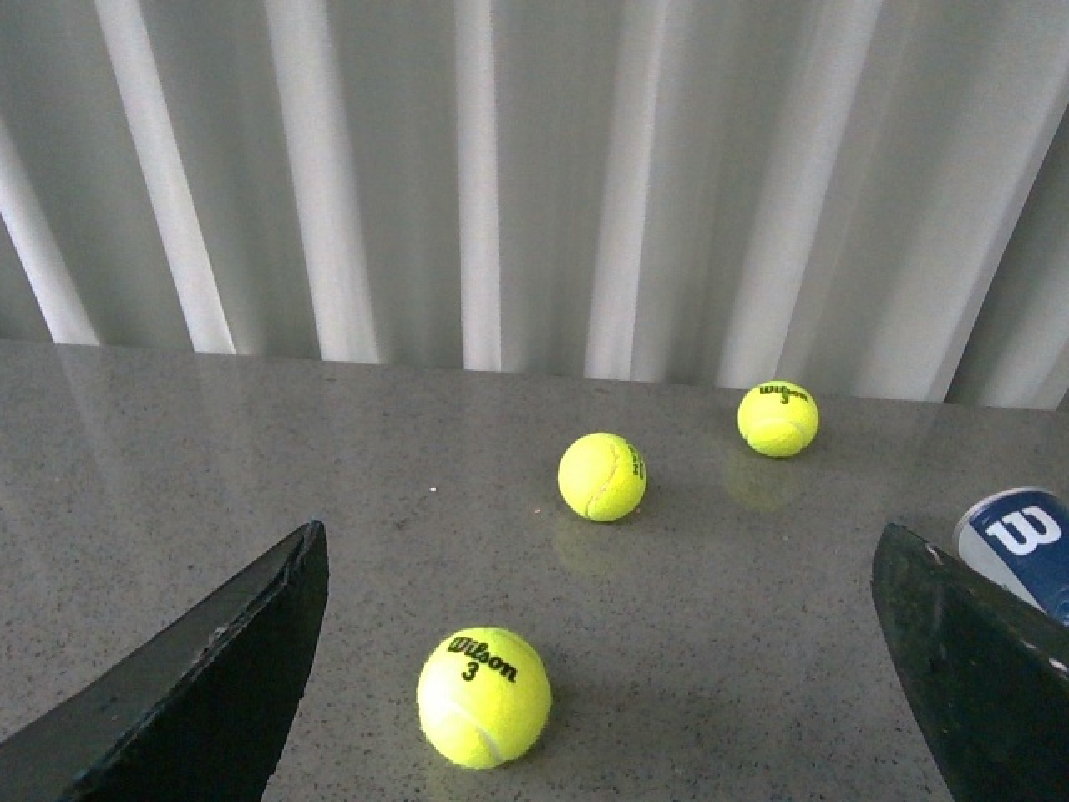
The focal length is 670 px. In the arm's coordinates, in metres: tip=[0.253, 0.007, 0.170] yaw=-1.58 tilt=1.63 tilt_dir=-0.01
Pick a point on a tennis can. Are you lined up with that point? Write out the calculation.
Tennis can: pixel (1019, 542)
Where the gripper would land if it went straight down: below the image
Offset right in the image ≈ 0.287 m
Offset up in the image ≈ 0.236 m
Image right, in the arm's axes = (cos(yaw), sin(yaw)) = (cos(-1.58), sin(-1.58)) = (-0.009, -1.000)
Image up, in the arm's axes = (-sin(yaw), cos(yaw)) = (1.000, -0.009)
Move = offset right × image right + offset up × image up = 0.287 × (-0.009, -1.000) + 0.236 × (1.000, -0.009) = (0.233, -0.289) m
Target = tip + move = (0.253, 0.007) + (0.233, -0.289) = (0.486, -0.282) m
Distance to move = √(0.233² + (-0.289)²) = 0.371 m
Lined up (within 0.02 m)? 0.371 ≥ 0.02, so no
